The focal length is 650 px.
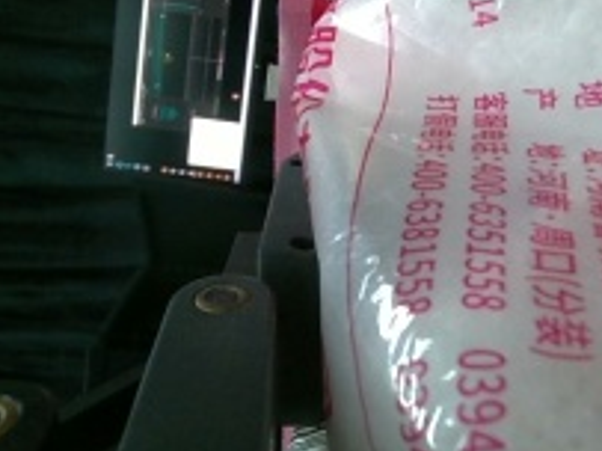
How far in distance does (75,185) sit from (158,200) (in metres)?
0.396

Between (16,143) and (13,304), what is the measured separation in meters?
0.563

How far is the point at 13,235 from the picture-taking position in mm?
2311

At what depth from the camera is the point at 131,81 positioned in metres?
1.831

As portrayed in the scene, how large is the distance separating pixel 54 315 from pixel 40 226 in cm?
32.2

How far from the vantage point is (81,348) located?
2.392 m

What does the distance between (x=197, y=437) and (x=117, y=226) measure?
233.3 cm

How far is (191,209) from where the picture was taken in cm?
202.3

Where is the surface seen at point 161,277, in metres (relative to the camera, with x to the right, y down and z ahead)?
(-0.455, 0.170, 2.190)

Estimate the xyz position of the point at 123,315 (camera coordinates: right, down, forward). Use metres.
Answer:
(-0.524, 0.267, 1.984)

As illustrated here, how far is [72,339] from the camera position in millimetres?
2386

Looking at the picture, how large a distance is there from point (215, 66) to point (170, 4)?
8.08 inches

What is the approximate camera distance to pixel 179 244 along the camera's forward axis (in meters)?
2.101

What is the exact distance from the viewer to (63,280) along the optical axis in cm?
234.4

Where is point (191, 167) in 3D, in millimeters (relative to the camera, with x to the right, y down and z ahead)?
(-307, -166, 1865)

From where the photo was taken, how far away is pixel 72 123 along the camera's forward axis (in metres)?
2.233

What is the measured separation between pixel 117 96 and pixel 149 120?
112mm

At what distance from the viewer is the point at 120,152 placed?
1875mm
